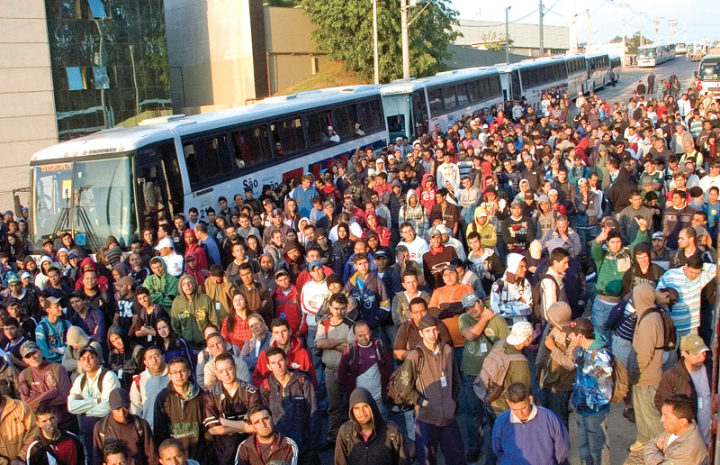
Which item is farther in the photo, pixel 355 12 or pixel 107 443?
pixel 355 12

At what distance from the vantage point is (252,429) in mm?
5742

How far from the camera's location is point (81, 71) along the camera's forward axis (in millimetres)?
31781

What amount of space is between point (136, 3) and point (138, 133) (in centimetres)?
2258

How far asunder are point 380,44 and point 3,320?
34933 mm

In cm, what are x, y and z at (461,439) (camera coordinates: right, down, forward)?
(87, 178, 627)

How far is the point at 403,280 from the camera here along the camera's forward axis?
7.59m

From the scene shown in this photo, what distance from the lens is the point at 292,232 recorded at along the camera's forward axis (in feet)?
34.9

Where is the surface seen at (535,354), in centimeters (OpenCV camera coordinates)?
(211, 147, 878)

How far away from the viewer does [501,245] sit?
10.7m

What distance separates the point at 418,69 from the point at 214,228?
3018 centimetres

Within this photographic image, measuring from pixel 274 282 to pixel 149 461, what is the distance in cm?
349

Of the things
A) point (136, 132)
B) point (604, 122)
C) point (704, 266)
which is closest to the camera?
point (704, 266)

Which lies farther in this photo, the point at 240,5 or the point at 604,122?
the point at 240,5

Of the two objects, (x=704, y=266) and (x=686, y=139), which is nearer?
(x=704, y=266)

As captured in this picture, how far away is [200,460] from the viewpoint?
19.8 feet

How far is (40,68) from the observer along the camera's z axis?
30.4 metres

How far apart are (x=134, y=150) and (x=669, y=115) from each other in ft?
44.7

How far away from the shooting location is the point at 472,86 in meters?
31.9

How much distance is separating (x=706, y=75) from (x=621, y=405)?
3285 cm

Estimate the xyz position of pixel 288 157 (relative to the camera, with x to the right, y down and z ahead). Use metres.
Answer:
(-1.73, -1.82, 17.66)

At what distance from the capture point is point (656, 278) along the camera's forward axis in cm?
764

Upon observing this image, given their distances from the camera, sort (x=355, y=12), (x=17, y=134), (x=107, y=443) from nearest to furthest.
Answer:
1. (x=107, y=443)
2. (x=17, y=134)
3. (x=355, y=12)
